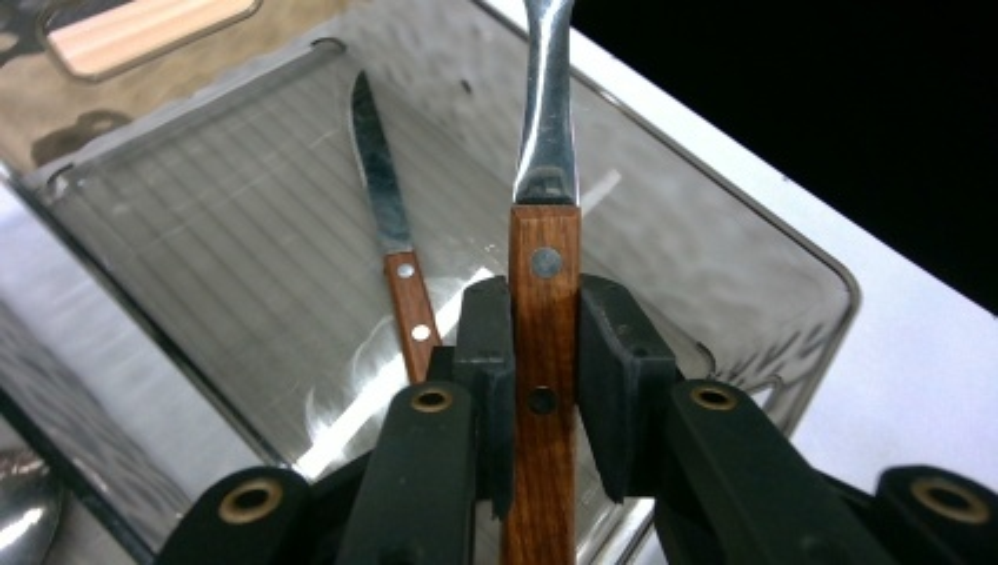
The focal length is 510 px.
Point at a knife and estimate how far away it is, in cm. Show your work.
Pixel: (544, 215)
Edge pixels: (512, 281), (578, 283)
Size in pixels = sqrt((578 - 512)^2 + (283 - 281)^2) = 66 px
True size: about 1.2 cm
Distance = focal length * true size / size in pixels = 510 * 1.2 / 66 = 9.3 cm
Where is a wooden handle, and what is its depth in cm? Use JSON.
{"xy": [537, 533], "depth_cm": 9.3}
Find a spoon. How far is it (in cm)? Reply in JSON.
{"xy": [29, 483], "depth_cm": 15.5}
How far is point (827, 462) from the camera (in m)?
0.212
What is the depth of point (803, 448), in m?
0.213
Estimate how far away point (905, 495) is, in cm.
5.7
